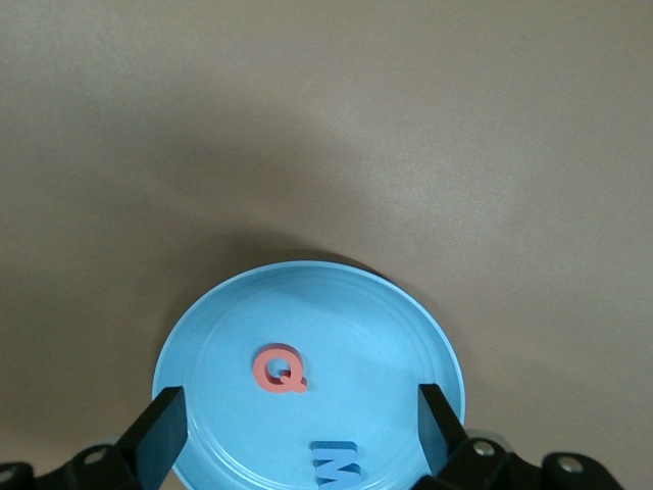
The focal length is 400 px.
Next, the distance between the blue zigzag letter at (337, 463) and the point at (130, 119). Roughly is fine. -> 26cm
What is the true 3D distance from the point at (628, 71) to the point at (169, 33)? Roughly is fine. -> 27cm
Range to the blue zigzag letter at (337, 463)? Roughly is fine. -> 27cm
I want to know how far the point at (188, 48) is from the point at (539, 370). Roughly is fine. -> 30cm
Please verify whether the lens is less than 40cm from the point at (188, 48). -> yes
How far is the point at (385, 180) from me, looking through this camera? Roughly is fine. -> 24cm
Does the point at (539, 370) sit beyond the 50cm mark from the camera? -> no
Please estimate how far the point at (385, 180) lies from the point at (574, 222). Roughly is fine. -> 12cm
